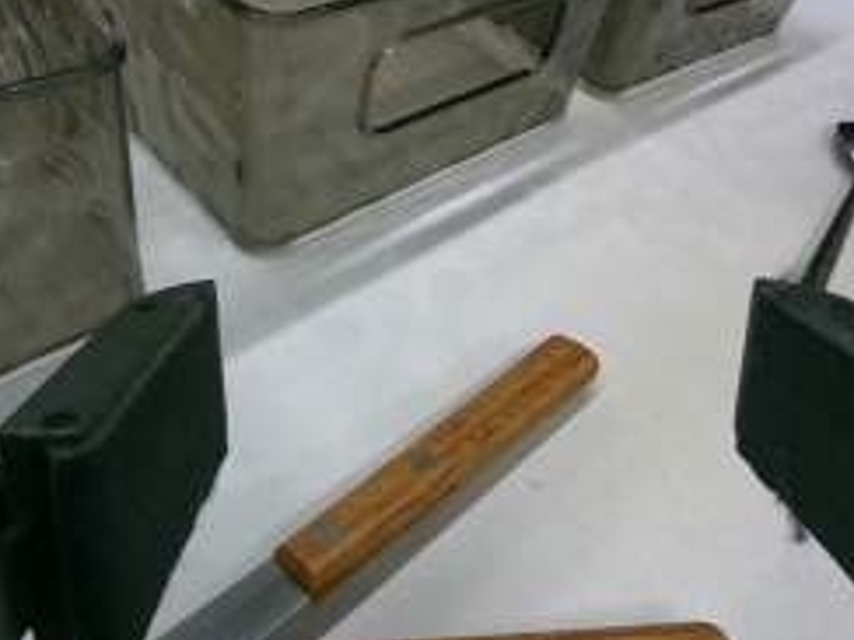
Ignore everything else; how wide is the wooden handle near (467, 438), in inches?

0.5 in, roughly.

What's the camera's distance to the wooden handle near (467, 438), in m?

Roughly 0.176 m.

